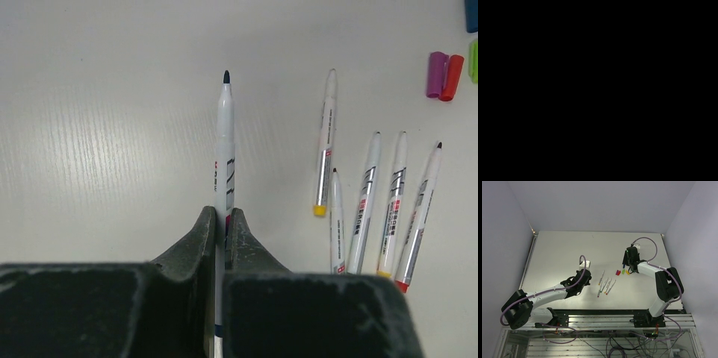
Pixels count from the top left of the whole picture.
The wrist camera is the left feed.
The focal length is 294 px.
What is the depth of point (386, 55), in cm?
26.6
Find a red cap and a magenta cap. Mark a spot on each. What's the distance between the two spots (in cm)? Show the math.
Red cap: pixel (452, 67), depth ≈ 26.1 cm
Magenta cap: pixel (434, 73), depth ≈ 26.0 cm
Offset across the image ≈ 1.7 cm
Depth offset = 26.1 - 26.0 = 0.1 cm
Straight-line distance = sqrt(offset across the image^2 + depth offset^2) = sqrt(1.7^2 + 0.1^2) = 1.7 cm
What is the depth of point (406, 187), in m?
0.25
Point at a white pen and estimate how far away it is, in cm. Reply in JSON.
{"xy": [225, 143], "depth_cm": 14.0}
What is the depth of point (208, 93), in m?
0.25
